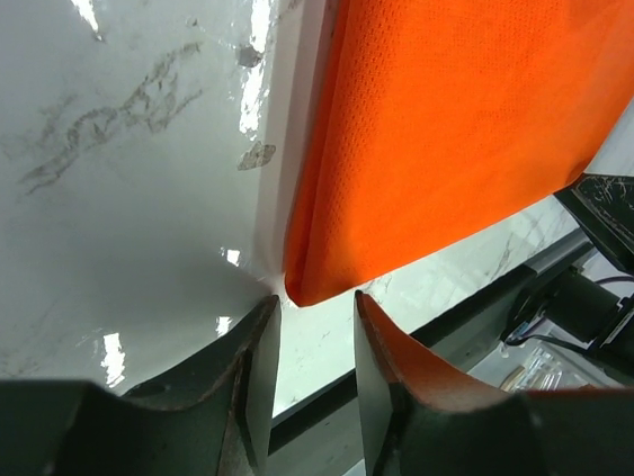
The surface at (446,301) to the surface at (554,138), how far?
Approximately 12.0cm
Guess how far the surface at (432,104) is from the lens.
Approximately 12.4cm
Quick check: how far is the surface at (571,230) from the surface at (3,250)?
Approximately 47.2cm
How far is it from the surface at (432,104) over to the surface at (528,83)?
Approximately 5.7cm
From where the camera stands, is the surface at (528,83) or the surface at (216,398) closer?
The surface at (216,398)
